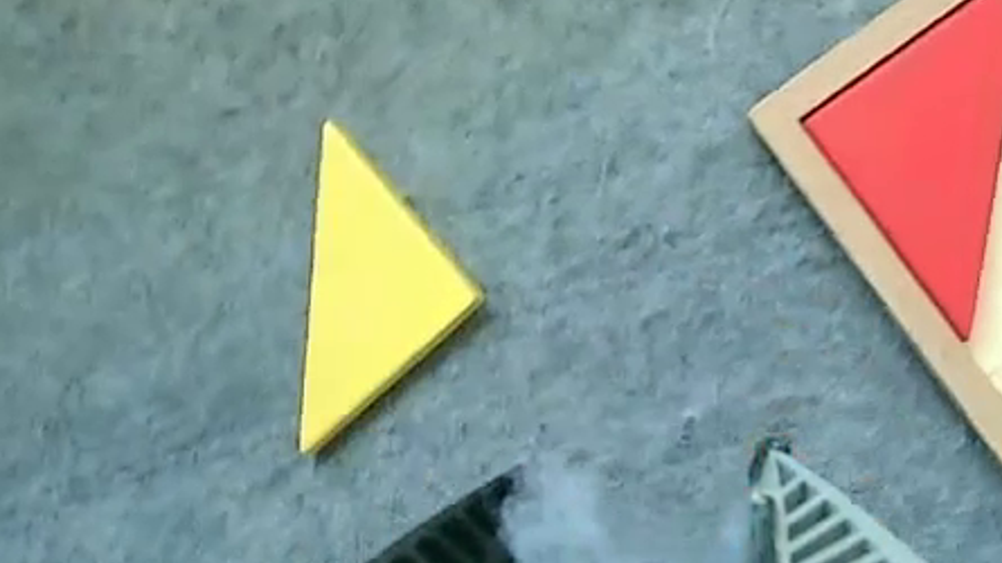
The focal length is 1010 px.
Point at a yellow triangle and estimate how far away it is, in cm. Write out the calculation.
Pixel: (377, 284)
Endpoints: (312, 287), (483, 300)
Apparent size = √((483 − 312)² + (300 − 287)²) = 171 px
Physical size ≈ 4.9 cm
Distance from the camera = focal length × physical size / apparent size = 1010 × 4.9 / 171 = 28.9 cm
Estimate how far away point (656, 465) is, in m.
0.267
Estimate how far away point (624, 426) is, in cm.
26.9
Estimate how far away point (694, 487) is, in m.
0.264
